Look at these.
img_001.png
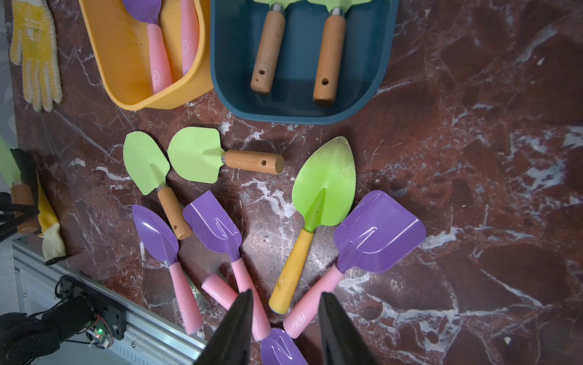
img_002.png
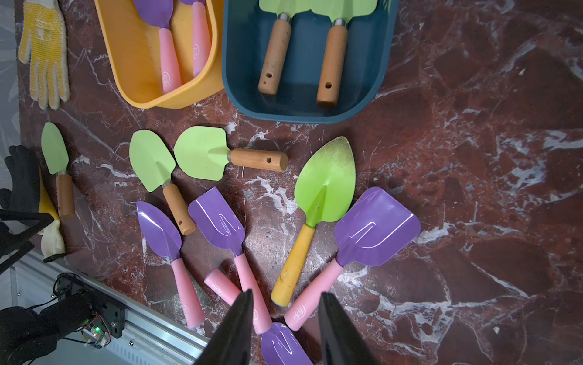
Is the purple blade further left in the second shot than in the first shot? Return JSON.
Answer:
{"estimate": "no"}
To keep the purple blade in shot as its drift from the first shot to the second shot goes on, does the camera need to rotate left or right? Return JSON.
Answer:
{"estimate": "right"}
